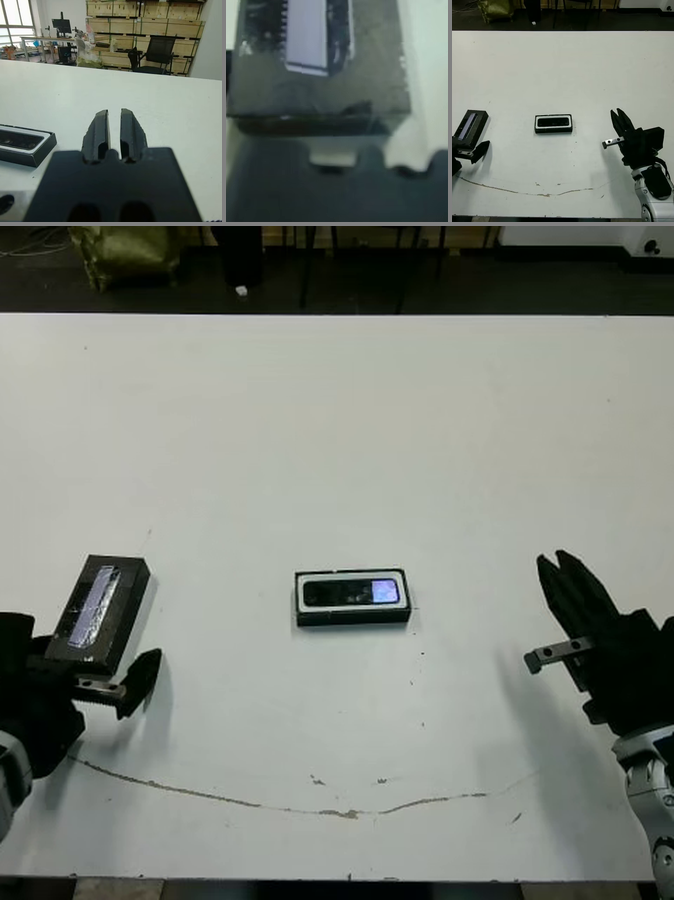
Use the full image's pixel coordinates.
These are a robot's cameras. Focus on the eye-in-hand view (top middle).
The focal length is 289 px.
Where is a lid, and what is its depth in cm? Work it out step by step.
Location: (315, 1)
Edges: (240, 0), (397, 3)
Size in the image = sqrt((397 - 240)^2 + (3 - 0)^2) = 157 px
True size ≈ 5.5 cm
Depth = focal length * true size / size in the image = 289 * 5.5 / 157 = 10.1 cm
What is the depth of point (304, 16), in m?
0.099
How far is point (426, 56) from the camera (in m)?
0.120
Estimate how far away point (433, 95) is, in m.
0.113
